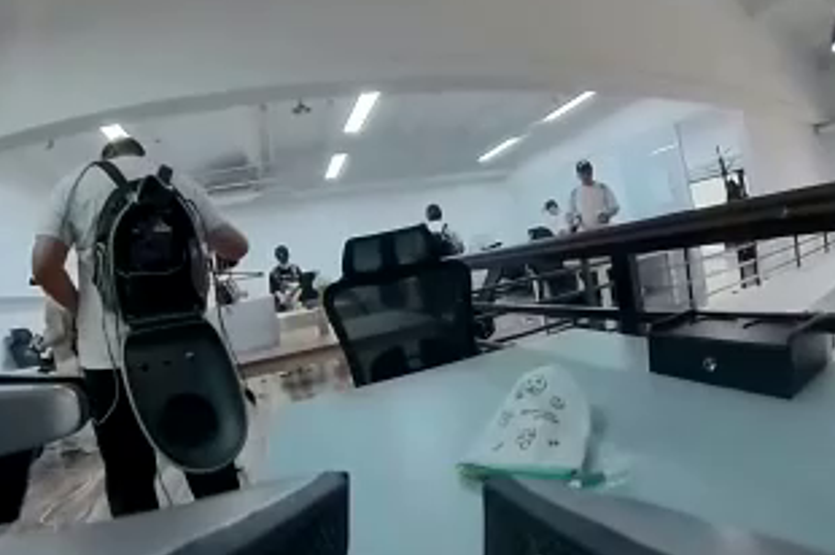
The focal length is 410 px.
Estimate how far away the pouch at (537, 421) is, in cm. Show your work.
True size ≈ 12.6 cm
Edges: (490, 419), (593, 424)
Size in pixels = sqrt((593 - 490)^2 + (424 - 419)^2) = 103 px
Distance from the camera = focal length * true size / size in pixels = 410 * 12.6 / 103 = 50.2 cm
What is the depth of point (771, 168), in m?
3.788
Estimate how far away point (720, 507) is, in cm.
27.7
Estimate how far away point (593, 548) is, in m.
0.062
